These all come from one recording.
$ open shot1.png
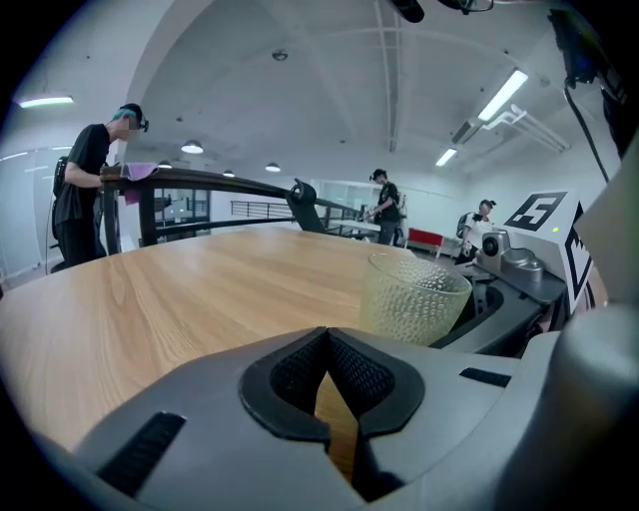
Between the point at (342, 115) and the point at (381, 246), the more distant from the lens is the point at (342, 115).
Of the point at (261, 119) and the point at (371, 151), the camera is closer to the point at (261, 119).
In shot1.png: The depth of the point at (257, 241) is 0.51 meters.
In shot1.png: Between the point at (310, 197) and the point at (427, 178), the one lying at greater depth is the point at (427, 178).
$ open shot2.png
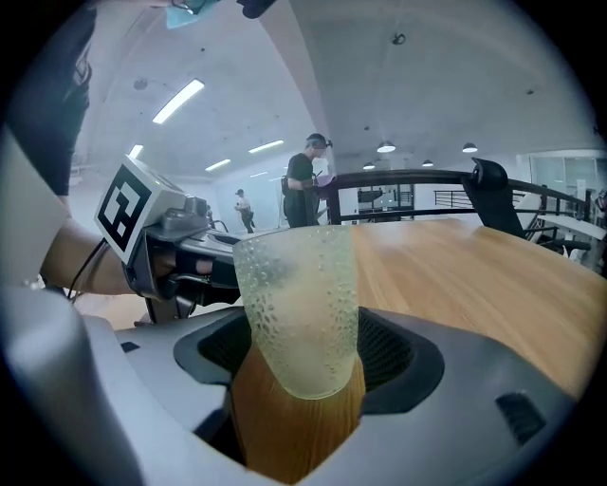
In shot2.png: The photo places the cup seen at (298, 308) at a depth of 0.07 meters.
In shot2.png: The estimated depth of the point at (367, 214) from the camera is 0.76 meters.
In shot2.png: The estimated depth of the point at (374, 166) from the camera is 5.32 meters.
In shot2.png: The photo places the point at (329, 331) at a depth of 0.07 meters.
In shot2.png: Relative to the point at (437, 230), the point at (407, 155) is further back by 4.32 meters.
